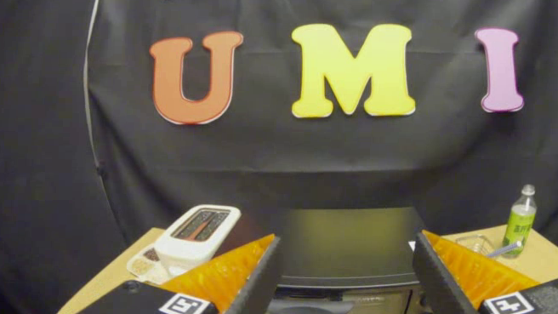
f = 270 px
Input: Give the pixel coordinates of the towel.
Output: Not visible
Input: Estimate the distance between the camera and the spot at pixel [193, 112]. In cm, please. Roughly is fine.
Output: 79 cm
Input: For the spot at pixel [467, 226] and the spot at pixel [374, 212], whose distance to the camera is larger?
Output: The spot at pixel [467, 226]
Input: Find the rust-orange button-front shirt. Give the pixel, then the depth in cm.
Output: Rust-orange button-front shirt not visible
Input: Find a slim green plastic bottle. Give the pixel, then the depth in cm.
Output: [520, 220], 39 cm
